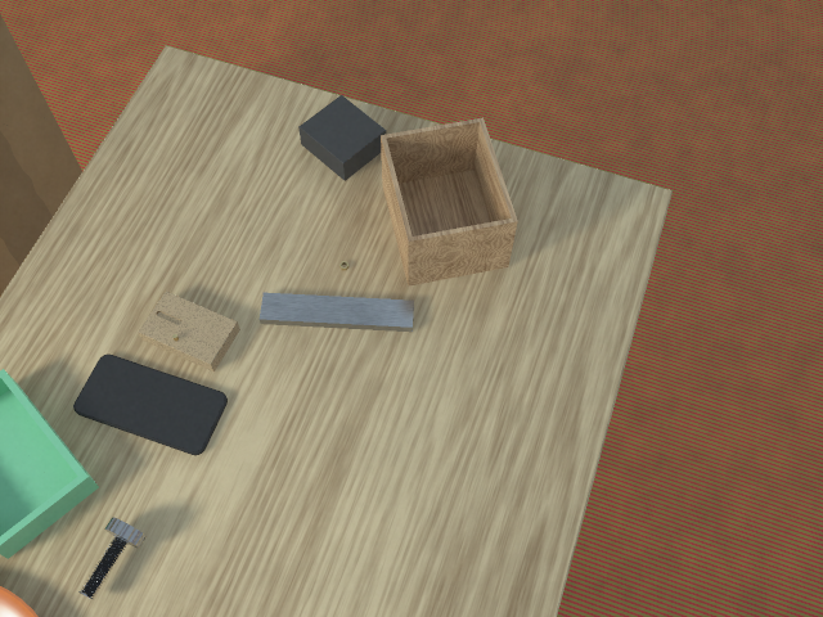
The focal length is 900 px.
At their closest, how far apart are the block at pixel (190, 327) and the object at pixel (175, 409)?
20 millimetres

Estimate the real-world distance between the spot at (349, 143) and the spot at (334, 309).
215 millimetres

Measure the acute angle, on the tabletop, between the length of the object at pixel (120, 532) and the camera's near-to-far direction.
25 deg

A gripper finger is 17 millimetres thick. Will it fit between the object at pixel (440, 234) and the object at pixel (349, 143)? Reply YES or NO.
YES

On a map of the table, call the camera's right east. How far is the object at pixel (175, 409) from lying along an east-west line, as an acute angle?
19 deg

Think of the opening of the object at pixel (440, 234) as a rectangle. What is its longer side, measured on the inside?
134 millimetres

